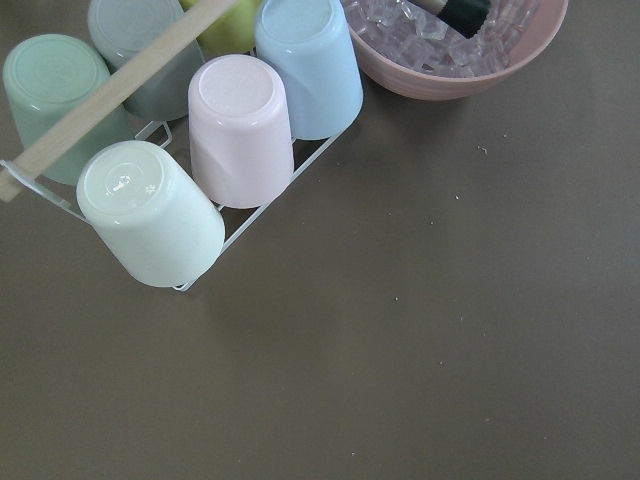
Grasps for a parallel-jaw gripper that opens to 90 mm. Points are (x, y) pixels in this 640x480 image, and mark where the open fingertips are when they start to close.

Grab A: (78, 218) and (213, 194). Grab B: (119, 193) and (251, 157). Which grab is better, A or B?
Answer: A

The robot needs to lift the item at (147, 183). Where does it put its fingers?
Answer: [[105, 268], [202, 162]]

